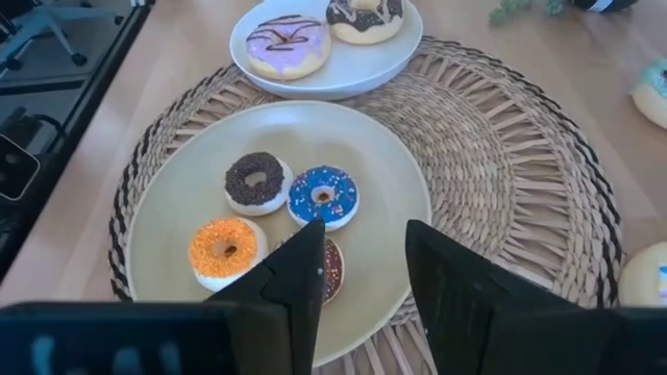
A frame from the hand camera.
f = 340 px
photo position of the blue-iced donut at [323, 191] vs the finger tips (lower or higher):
higher
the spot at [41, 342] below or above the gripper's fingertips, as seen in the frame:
below
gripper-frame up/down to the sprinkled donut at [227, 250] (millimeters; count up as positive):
-60
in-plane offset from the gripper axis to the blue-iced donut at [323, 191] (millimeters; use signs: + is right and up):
(-18, -28)
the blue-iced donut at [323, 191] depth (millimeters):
230
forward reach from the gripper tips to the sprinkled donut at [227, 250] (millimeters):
95
